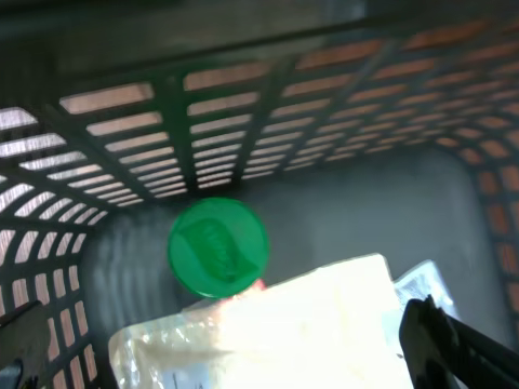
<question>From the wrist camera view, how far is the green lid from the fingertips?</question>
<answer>0.128 m.</answer>
